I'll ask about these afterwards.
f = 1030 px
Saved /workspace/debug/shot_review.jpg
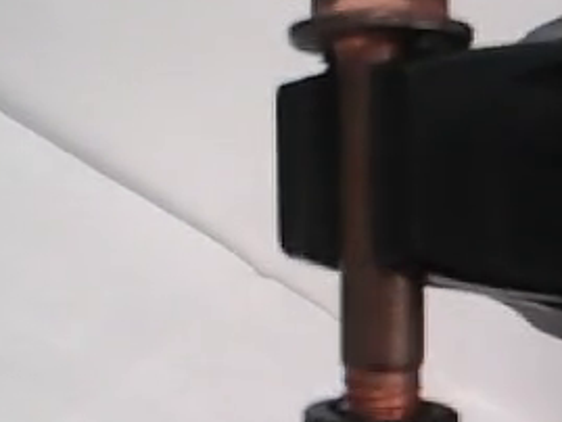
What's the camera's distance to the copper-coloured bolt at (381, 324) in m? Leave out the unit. 0.109
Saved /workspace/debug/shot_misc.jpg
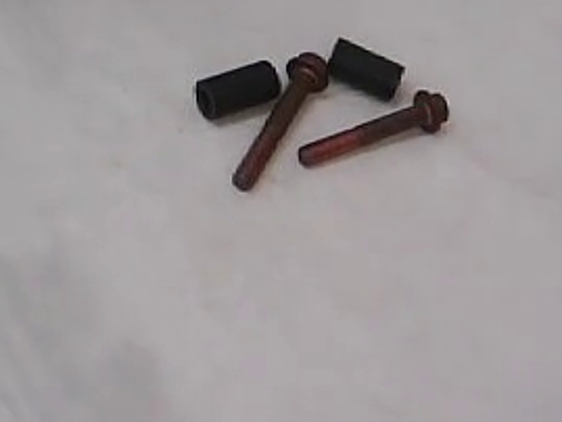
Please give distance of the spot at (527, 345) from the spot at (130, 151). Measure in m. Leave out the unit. 0.180
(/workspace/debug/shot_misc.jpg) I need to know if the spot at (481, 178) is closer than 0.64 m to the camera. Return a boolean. True
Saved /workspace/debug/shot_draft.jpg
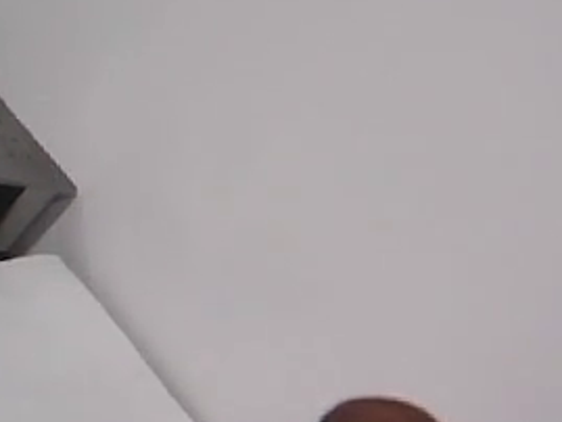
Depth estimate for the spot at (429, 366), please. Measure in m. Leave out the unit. 0.741
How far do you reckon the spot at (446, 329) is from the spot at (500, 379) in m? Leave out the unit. 0.053
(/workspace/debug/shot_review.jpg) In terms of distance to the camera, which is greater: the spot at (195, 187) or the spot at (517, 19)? spot at (195, 187)
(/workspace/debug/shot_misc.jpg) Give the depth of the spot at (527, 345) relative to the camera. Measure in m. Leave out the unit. 0.413
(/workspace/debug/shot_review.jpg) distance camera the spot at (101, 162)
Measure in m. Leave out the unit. 0.804
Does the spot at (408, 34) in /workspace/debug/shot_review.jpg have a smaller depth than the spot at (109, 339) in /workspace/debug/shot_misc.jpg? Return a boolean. True
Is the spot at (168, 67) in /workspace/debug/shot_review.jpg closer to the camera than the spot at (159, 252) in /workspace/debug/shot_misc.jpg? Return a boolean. False
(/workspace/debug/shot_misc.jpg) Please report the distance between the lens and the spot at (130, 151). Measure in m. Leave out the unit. 0.425
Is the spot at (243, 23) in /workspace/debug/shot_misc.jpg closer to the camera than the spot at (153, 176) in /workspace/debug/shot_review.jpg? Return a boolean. True
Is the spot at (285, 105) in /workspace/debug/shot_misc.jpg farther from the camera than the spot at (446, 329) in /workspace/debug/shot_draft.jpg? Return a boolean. False
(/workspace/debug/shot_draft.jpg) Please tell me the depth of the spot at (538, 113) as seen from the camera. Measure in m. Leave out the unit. 0.713
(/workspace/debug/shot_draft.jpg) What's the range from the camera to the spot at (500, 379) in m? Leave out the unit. 0.718
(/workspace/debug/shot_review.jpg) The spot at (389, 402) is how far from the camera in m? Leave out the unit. 0.107
